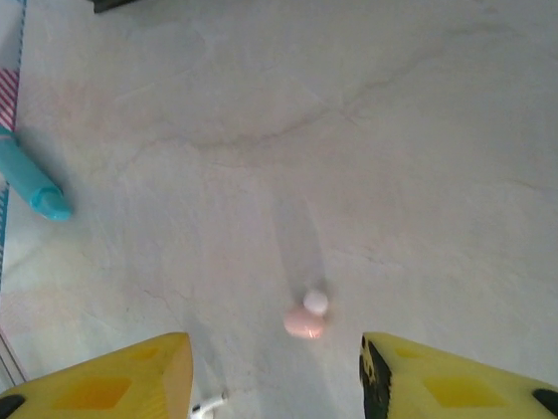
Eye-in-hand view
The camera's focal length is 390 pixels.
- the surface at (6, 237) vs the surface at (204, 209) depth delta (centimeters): 26.5
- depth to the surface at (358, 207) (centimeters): 18.6
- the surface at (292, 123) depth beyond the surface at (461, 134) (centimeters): 5.3
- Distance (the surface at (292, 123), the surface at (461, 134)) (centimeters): 8.5
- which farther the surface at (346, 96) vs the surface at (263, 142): surface at (263, 142)
